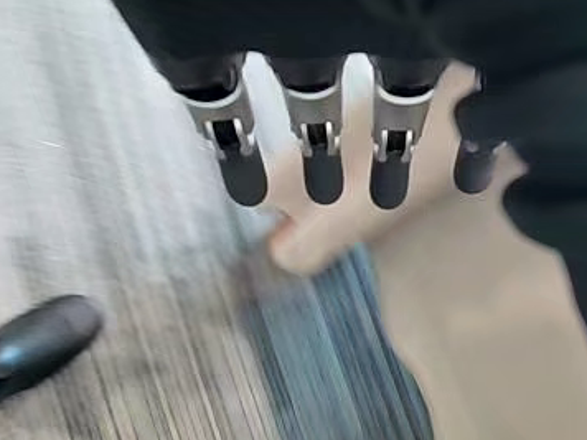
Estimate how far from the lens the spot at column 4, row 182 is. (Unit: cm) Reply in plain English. About 61.6 cm from the camera.
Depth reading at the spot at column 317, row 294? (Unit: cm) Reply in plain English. 71.1 cm or so.
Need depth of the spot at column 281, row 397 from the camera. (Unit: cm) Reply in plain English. I'd estimate 65.4 cm.
